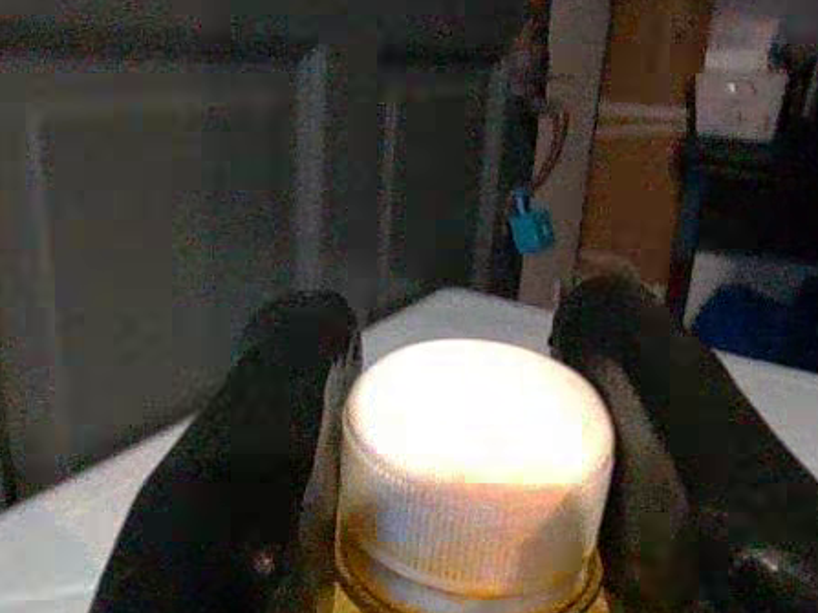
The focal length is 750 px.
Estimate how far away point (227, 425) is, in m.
0.067
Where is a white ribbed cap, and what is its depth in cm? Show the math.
Position in the image: (476, 443)
Opposite edges: (343, 471), (604, 498)
Span in pixels = sqrt((604 - 343)^2 + (498 - 471)^2) = 262 px
Actual span ≈ 2.5 cm
Distance from the camera = focal length * actual span / span in pixels = 750 * 2.5 / 262 = 7.2 cm
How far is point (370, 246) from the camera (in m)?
0.647
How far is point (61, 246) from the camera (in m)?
0.379
